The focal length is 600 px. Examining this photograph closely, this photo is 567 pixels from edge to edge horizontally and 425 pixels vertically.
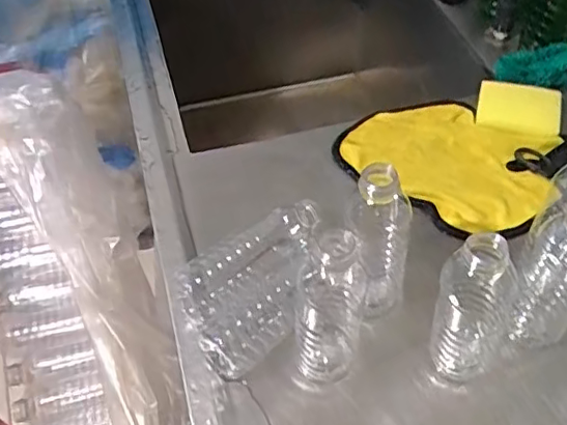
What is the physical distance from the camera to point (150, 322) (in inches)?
28.62

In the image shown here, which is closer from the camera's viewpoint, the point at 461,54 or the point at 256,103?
the point at 461,54

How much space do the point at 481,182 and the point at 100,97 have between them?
3.216 feet

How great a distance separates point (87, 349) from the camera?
3.072 feet

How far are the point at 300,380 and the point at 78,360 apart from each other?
1.692 ft

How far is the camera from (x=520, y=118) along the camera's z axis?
72.8 cm

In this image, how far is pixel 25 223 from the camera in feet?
2.83

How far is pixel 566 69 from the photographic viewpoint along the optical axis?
0.79 m

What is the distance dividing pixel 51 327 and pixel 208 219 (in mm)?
308

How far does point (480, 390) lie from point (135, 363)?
427mm

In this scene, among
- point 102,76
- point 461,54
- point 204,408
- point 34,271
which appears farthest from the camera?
point 102,76

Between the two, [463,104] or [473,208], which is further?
[463,104]

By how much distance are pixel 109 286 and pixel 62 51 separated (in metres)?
0.93

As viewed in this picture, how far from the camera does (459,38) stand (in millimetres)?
953

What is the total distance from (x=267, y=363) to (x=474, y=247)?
0.21 meters

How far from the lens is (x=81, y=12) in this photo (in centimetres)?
153.5

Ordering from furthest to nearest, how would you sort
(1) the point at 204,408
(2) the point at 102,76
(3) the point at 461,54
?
(2) the point at 102,76, (3) the point at 461,54, (1) the point at 204,408

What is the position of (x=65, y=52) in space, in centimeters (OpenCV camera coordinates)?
(-52.1, -38.4, 146.6)

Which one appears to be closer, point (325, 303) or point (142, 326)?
point (325, 303)

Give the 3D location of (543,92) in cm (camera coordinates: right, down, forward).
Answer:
(31.9, -14.7, 73.3)

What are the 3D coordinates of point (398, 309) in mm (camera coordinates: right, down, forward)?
(116, 98, 607)

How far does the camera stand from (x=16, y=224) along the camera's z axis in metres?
0.86

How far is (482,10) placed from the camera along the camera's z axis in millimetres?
903
